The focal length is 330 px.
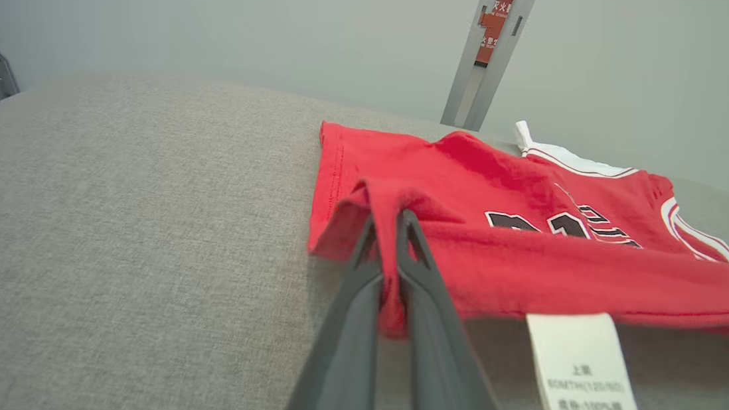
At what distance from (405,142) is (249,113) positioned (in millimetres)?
170

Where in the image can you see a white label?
[580, 372]

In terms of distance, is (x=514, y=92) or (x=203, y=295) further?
(x=514, y=92)

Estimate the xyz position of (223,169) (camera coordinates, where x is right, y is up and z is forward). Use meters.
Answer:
(-0.112, 0.029, 0.262)

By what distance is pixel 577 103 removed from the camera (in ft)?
2.286

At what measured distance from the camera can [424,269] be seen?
0.078 m

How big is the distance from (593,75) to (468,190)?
60.3 cm

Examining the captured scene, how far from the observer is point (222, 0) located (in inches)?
24.04

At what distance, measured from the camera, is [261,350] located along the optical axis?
164 millimetres

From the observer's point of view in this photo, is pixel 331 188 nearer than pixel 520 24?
Yes

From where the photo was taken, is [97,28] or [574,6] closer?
[574,6]

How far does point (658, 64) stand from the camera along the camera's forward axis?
632 mm

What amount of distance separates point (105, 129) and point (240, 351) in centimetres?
24.6

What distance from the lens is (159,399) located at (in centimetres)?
14.3

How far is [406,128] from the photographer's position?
393 millimetres

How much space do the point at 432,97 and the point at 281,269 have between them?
62.2 centimetres

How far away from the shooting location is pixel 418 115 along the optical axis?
29.11 inches

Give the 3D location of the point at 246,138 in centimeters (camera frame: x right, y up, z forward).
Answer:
(-10.9, 6.3, 30.5)
